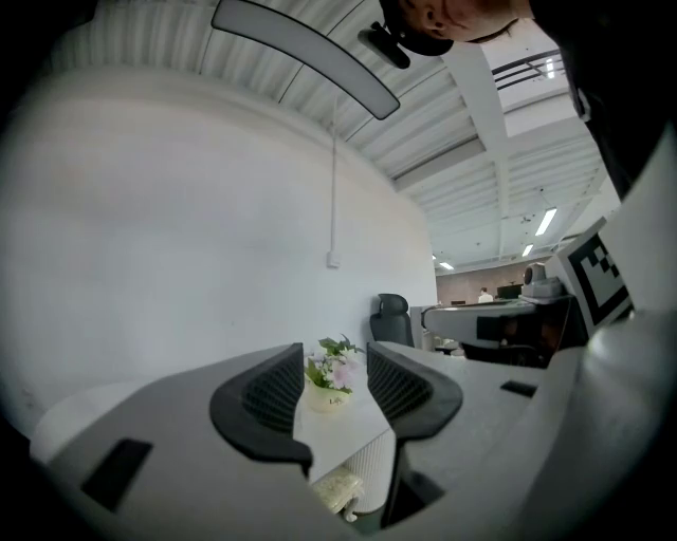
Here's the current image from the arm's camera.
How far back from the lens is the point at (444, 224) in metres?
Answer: Approximately 2.77 metres.
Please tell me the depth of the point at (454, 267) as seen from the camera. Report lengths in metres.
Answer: Approximately 5.20 metres.
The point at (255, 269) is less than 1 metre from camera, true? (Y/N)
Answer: Y.
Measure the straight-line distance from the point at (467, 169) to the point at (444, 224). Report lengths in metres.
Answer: Approximately 1.69 metres.
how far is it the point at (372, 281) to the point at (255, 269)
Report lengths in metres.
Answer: Approximately 0.81 metres.
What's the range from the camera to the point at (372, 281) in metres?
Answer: Approximately 1.16 metres.
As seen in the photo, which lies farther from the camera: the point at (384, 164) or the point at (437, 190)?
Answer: The point at (437, 190).
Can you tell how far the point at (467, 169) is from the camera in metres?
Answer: Approximately 1.26 metres.
